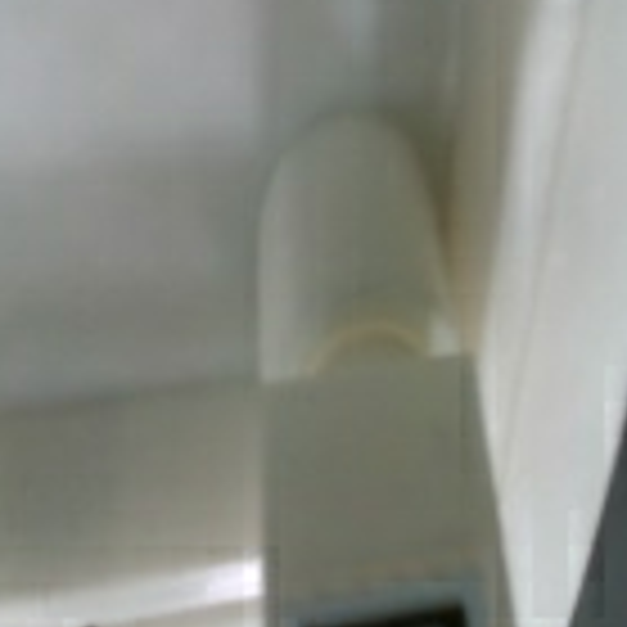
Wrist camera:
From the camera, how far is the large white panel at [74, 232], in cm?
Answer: About 13 centimetres
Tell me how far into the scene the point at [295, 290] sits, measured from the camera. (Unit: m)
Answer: About 0.11 metres
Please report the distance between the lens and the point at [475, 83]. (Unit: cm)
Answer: About 11 centimetres
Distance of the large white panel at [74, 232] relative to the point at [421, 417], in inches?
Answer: About 3 inches
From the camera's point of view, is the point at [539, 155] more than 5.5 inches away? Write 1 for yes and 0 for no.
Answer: 0
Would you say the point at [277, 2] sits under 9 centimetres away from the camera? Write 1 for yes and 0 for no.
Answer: 0
